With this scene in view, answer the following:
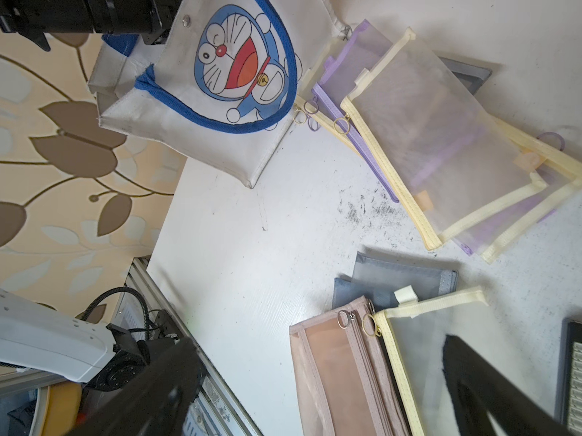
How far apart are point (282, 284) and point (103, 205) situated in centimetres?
53.2

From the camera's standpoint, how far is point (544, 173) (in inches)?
8.86

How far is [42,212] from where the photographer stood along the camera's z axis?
58.7cm

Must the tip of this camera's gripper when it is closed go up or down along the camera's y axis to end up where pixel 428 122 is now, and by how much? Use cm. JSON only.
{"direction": "up", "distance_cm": 15.9}

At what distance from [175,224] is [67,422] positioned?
0.565m

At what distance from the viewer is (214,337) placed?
49.8 centimetres

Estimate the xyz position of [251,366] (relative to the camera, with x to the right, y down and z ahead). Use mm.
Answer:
(-65, 236, 428)

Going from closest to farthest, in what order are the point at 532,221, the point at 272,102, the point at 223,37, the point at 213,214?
the point at 532,221 < the point at 223,37 < the point at 272,102 < the point at 213,214

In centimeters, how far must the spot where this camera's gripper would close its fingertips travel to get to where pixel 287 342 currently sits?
32.3

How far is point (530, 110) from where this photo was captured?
0.239m

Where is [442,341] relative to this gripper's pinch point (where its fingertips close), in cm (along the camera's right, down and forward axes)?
(16.1, 8.1, 16.7)

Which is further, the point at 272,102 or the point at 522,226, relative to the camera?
the point at 272,102

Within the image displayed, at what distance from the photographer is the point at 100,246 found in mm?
694

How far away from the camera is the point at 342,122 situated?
0.346m

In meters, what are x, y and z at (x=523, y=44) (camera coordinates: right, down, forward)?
(0.265, -0.185, 0.251)

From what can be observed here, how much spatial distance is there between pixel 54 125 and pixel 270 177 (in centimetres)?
46.0

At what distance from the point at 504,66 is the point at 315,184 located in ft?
0.902

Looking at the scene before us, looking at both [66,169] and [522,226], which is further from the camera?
[66,169]

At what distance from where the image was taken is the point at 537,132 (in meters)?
0.233

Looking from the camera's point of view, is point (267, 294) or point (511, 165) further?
point (267, 294)

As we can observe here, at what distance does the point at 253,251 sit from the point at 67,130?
47.1cm

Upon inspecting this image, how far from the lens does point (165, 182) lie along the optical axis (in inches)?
29.06

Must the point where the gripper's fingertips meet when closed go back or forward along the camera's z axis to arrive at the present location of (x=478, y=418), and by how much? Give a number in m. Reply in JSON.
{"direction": "back", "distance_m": 0.021}

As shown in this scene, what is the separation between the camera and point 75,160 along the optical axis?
58.9cm

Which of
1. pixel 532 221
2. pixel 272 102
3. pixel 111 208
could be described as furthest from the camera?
pixel 111 208

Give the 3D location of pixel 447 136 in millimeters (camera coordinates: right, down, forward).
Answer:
(187, -90, 272)

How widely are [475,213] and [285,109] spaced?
0.296 meters
